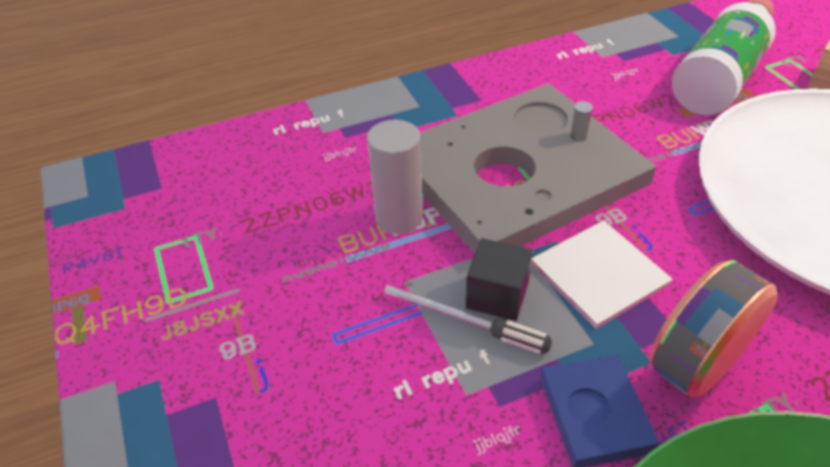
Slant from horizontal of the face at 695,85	90°
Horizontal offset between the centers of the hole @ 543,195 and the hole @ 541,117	4 inches
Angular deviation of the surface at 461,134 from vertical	89°
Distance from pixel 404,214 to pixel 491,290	4 inches
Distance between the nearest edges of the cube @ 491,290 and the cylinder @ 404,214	3 inches
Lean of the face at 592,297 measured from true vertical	90°
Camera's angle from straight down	44°
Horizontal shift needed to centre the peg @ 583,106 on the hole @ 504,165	3 inches
